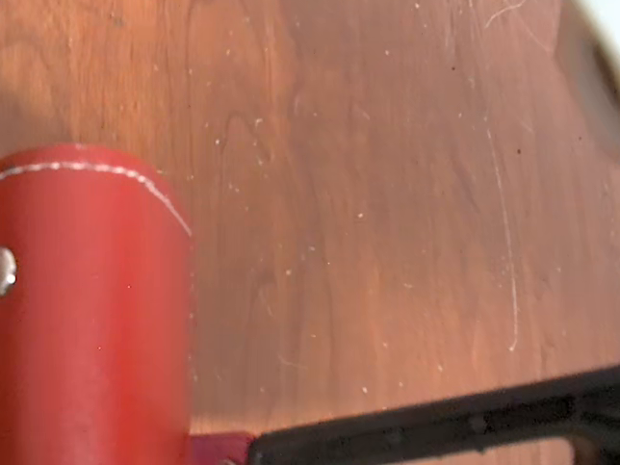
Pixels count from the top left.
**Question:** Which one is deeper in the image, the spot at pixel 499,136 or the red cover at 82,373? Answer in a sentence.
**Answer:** Out of the red cover at 82,373 and the spot at pixel 499,136, the one further from the camera is the spot at pixel 499,136.

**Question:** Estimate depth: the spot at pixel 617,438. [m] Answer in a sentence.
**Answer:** Looking through the camera, the spot at pixel 617,438 is about 0.12m away.

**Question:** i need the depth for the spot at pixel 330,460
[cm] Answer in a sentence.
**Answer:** The distance between the lens and the spot at pixel 330,460 is 14cm.

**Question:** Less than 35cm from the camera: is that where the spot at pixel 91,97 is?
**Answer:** yes

